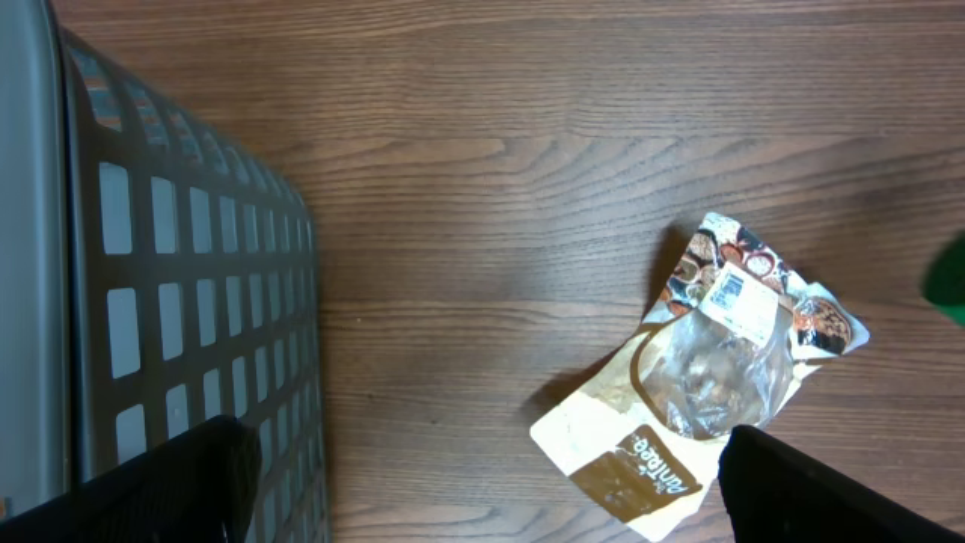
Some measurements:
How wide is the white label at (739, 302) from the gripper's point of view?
It's about 47mm across.
